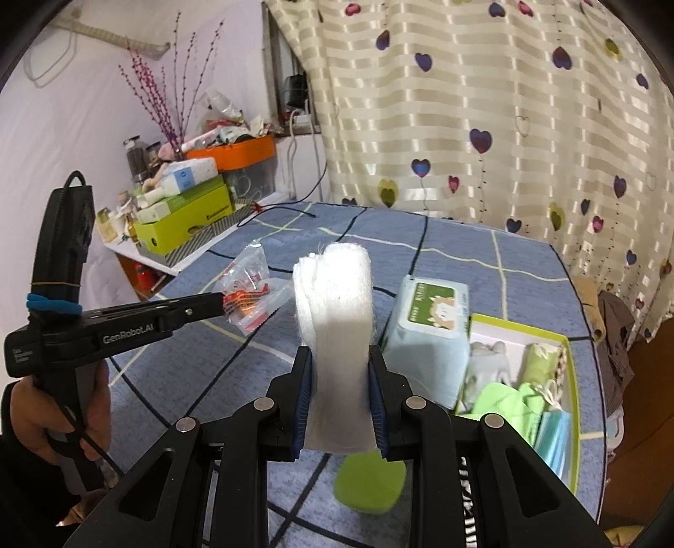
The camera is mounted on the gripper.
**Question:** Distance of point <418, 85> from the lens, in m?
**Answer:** 0.439m.

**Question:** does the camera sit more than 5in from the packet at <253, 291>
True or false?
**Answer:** True.

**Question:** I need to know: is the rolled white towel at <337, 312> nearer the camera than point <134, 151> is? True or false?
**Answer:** True.

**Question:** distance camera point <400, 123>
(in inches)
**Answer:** 20.2in.

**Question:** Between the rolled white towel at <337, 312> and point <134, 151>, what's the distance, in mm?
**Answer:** 1240mm.

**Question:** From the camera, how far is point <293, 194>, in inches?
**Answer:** 33.9in.

